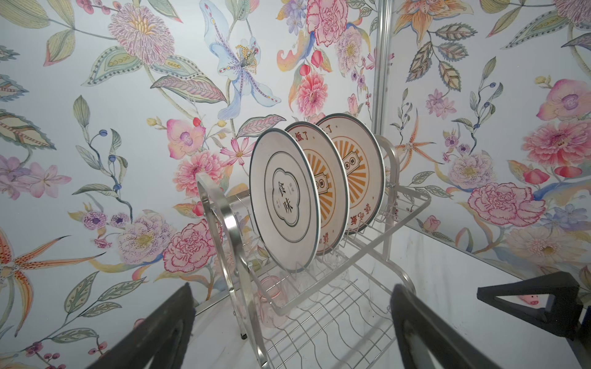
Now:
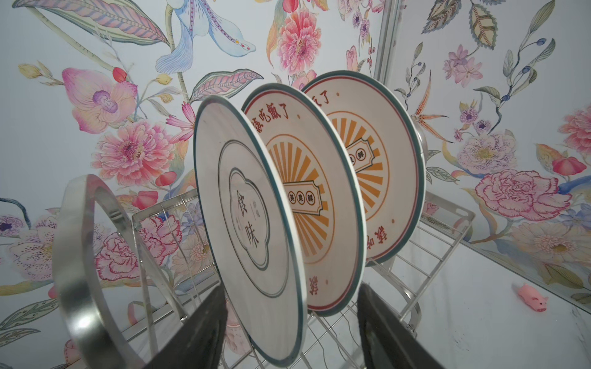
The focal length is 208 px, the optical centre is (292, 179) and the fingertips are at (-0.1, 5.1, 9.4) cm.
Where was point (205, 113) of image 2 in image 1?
[263, 138]
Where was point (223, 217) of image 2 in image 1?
[266, 205]
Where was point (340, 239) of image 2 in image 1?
[338, 205]
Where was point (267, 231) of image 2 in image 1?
[298, 197]
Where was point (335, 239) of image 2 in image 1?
[336, 205]
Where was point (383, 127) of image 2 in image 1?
[363, 143]
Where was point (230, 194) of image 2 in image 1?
[272, 186]
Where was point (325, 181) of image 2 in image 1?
[329, 170]
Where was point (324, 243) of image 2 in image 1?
[330, 208]
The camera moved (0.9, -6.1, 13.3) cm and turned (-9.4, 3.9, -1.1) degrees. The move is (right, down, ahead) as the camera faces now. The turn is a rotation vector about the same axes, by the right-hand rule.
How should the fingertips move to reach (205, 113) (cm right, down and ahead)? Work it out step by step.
In image 1: (263, 138)
Lens distortion: small
Corrected for the turn = (263, 138) rotated by (9.4, -3.9, 1.1) degrees = (248, 100)
Parallax in x = 248 - 205 = 43 px
Pixels from centre = 248 - 292 = -44 px
Depth = (focal length * move right - pixels from centre * move ahead) / parallax = (208 * 0.9 - (-44) * 13.3) / 43 = (187.2 - (-585.2)) / 43 = 772.4 / 43 = 18.0 cm
Right of the camera: about -7.6 cm
Down from the camera: about -5.3 cm
Offset = (right, down, depth) - fingertips = (-7.6, -5.3, 18.0) - (-0.1, 5.1, 9.4) = (-7.5, -10.4, 8.6) cm
Is that point where the fingertips would close? no
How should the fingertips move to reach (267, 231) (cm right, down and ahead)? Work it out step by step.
In image 1: (298, 197)
Lens distortion: small
Corrected for the turn = (298, 197) rotated by (9.4, -3.9, 1.1) degrees = (284, 163)
Parallax in y = 163 - 231 = -68 px
Pixels from centre = 163 - 179 = -16 px
Depth = (focal length * move down - pixels from centre * move ahead) / parallax = (208 * (-6.1) - (-16) * 13.3) / (-68) = (-1268.8 - (-212.8)) / (-68) = -1056 / (-68) = 15.5 cm
Right of the camera: about -1.8 cm
Down from the camera: about 3.7 cm
Offset = (right, down, depth) - fingertips = (-1.8, 3.7, 15.5) - (-0.1, 5.1, 9.4) = (-1.7, -1.4, 6.1) cm
Is that point where the fingertips would close? no
